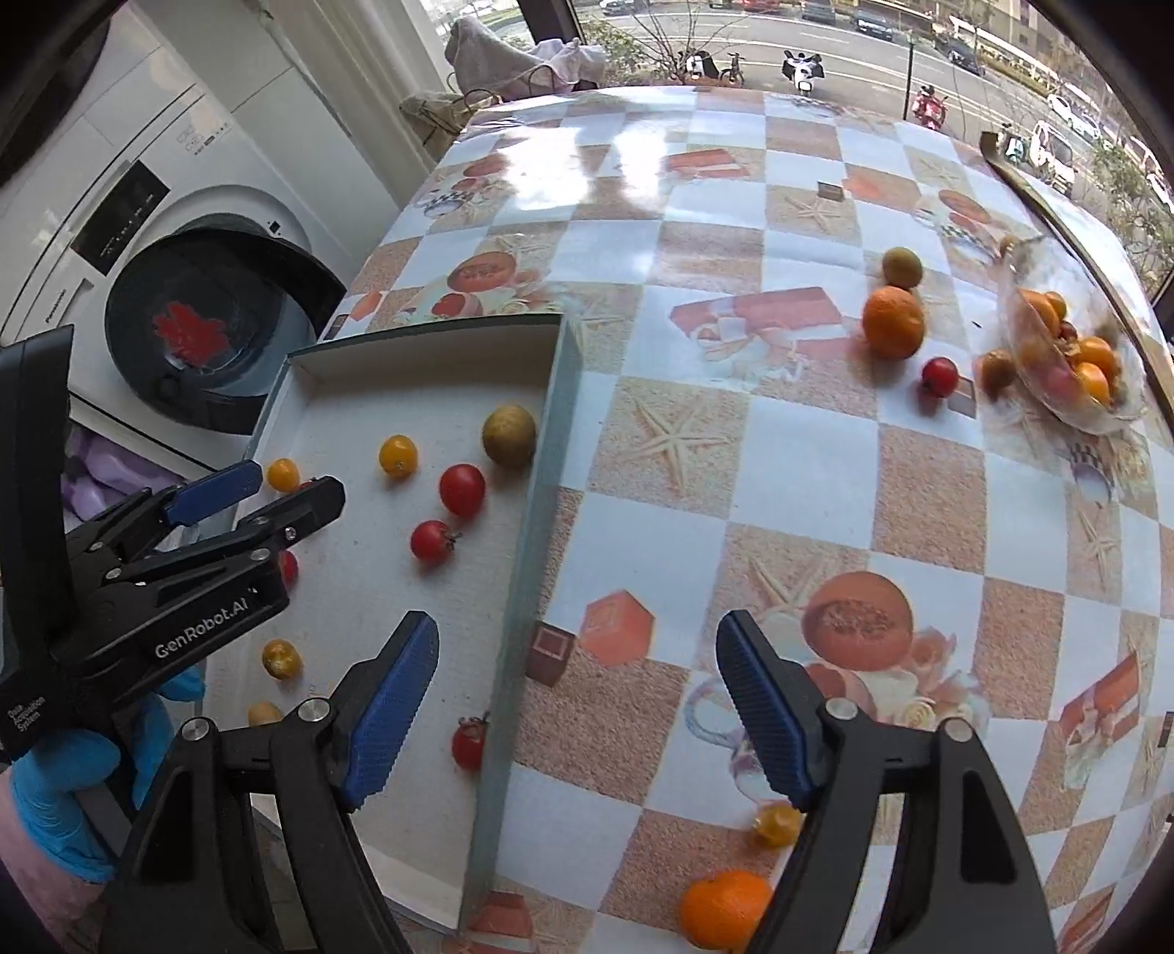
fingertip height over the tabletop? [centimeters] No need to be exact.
The tips are 6 cm up.
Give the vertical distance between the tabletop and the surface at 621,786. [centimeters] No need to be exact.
It's 0 cm up.
